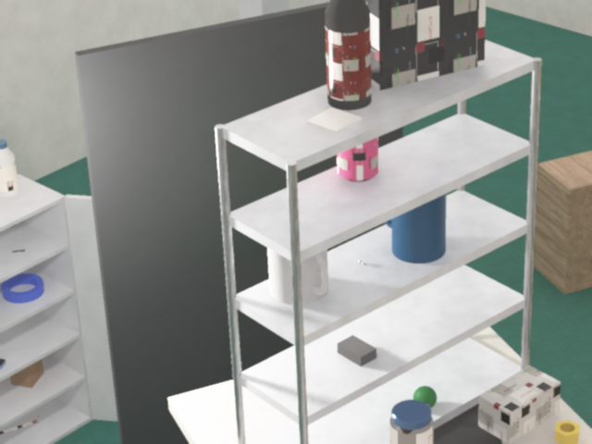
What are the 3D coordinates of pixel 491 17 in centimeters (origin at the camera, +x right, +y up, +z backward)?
(80.8, 84.6, -653.0)

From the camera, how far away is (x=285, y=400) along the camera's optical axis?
2.422 meters

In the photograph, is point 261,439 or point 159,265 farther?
point 159,265

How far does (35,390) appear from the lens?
4.086m

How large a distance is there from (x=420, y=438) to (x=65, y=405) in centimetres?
202.4

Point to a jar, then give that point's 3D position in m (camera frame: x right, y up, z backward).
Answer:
(412, 423), at (0.175, -0.304, -2.390)

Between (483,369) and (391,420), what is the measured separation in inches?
13.84

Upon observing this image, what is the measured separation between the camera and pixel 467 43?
7.853 feet

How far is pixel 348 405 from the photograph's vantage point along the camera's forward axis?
2.649m

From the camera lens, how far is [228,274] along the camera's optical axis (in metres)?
2.390

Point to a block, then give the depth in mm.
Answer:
[356, 351], 2500 mm

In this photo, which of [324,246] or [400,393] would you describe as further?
[400,393]

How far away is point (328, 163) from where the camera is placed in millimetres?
3033

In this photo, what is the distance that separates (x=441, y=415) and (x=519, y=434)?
0.131m

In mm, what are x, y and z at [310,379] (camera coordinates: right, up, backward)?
(22, -246, -2469)

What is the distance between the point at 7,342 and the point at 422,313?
1.716m

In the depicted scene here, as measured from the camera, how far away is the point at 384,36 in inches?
91.38

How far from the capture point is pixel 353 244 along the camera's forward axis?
2.540m
